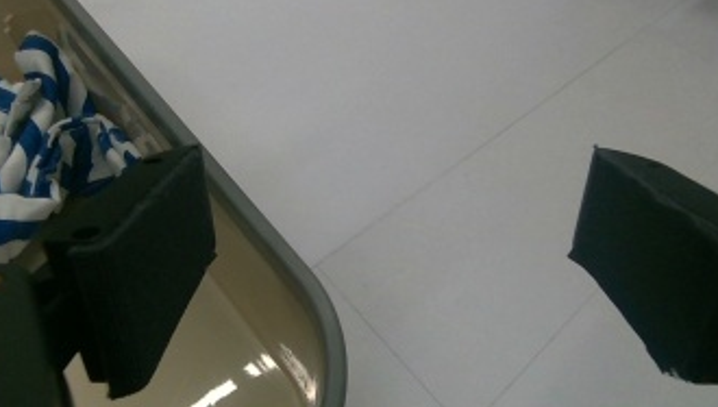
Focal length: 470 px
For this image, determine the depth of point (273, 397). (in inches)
7.0 in
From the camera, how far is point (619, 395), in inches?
7.6 in
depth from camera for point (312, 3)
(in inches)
12.7 in
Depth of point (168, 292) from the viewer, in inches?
3.3 in
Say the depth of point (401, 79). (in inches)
11.3 in
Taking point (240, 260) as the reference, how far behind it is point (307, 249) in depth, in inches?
2.8 in
